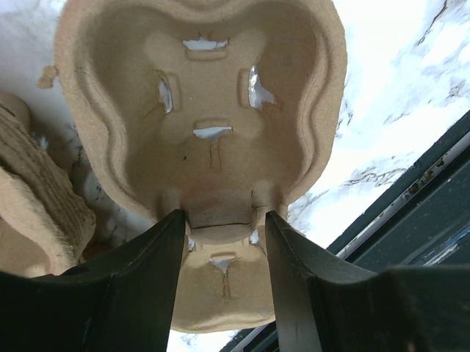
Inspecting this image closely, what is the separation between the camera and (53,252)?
4.62 inches

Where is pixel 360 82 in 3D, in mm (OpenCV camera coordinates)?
(68, -53, 156)

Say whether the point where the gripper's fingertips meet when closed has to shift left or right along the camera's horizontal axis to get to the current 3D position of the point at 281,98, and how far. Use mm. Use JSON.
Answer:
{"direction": "right", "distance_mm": 27}

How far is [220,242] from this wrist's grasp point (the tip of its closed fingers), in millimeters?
16

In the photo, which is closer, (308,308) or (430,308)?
(430,308)

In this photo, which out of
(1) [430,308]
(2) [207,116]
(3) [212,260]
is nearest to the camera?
(1) [430,308]

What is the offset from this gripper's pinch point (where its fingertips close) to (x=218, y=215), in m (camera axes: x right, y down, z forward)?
(-0.003, 0.000, -0.005)

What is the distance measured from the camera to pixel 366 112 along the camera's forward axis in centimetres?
16.7

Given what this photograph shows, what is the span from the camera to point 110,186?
12.7cm

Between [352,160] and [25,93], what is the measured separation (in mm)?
187

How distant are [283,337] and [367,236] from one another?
17.6cm

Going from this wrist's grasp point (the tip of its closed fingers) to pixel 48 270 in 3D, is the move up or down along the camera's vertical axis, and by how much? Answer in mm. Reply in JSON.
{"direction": "down", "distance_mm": 23}

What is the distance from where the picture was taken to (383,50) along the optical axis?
5.81 inches

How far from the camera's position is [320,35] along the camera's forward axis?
0.325 ft

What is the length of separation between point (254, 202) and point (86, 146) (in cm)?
7.9

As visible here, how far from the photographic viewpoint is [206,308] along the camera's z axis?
19.4cm

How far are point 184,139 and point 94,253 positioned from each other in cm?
10.4

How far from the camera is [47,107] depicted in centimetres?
14.5

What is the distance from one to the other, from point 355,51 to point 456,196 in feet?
0.497

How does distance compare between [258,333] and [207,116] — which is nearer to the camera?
[207,116]

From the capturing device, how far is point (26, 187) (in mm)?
100

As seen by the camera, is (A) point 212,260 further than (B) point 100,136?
Yes

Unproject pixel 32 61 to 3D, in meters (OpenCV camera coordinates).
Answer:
(-0.095, -0.055, 0.133)

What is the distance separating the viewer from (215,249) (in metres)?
0.211

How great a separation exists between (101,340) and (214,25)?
110mm

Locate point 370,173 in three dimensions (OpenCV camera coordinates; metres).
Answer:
(0.090, -0.004, 0.194)

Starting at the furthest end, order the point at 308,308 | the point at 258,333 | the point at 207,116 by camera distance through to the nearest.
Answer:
the point at 258,333, the point at 207,116, the point at 308,308
